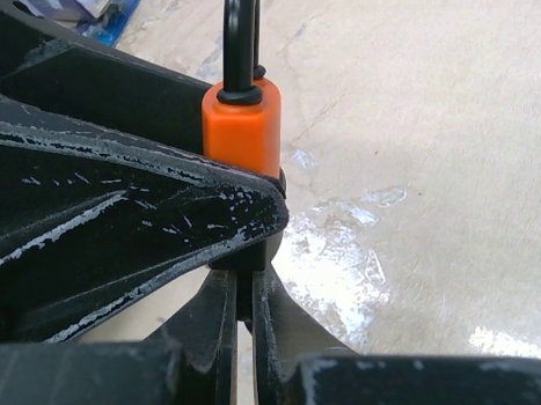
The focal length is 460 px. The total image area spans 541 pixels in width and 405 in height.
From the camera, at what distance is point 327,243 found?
330 millimetres

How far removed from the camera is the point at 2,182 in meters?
0.09

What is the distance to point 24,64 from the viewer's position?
127 millimetres

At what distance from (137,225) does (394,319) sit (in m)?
0.23

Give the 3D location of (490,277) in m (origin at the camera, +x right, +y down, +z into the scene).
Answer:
(0.132, 0.045, 0.277)

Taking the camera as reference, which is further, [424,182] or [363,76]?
[363,76]

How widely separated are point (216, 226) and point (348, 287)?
8.79 inches

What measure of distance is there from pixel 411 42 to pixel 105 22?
0.38 meters

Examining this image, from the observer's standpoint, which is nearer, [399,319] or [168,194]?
[168,194]

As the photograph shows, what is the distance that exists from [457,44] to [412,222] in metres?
0.14

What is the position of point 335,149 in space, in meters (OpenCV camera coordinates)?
(0.050, -0.041, 0.357)

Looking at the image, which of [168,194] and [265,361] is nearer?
[265,361]

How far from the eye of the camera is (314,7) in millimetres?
427

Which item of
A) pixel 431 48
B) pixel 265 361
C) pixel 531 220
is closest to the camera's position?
pixel 265 361

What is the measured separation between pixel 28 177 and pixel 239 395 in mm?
265

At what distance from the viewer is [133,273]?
0.351 feet

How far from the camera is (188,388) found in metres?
0.04

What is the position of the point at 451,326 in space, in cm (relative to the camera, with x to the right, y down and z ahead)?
(10.8, 7.5, 27.5)

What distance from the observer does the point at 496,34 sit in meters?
0.34

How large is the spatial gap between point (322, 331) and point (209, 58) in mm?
420

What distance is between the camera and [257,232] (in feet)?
0.35

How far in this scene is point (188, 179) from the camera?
3.81 inches

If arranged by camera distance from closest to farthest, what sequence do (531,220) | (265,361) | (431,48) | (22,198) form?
(265,361) → (22,198) → (531,220) → (431,48)
